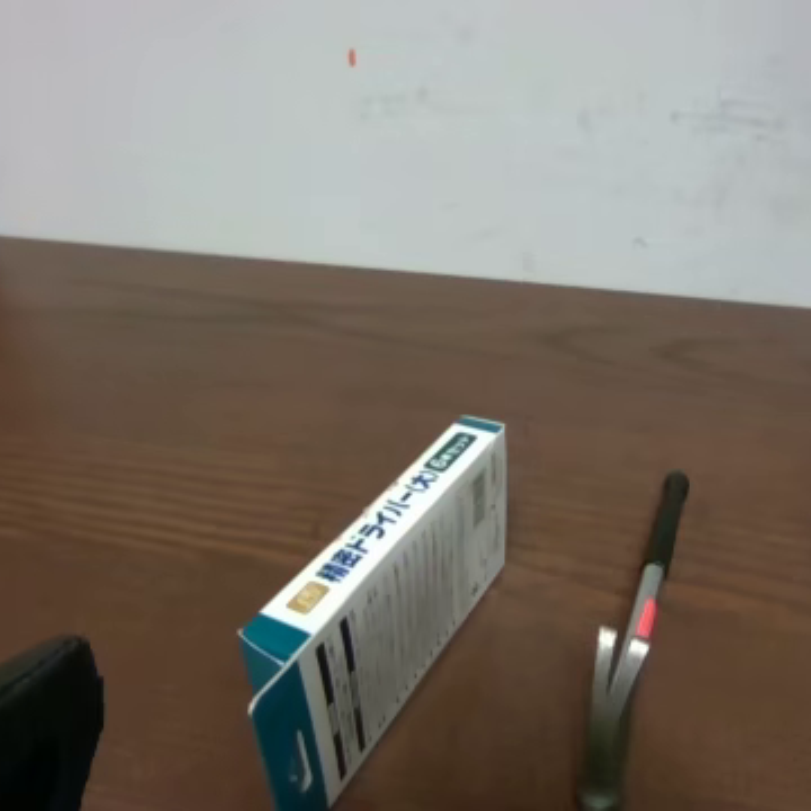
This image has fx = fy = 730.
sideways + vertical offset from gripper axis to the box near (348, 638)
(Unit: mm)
Left by 49 mm; down by 92 mm

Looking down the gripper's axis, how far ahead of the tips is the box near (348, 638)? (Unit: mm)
Approx. 101 mm

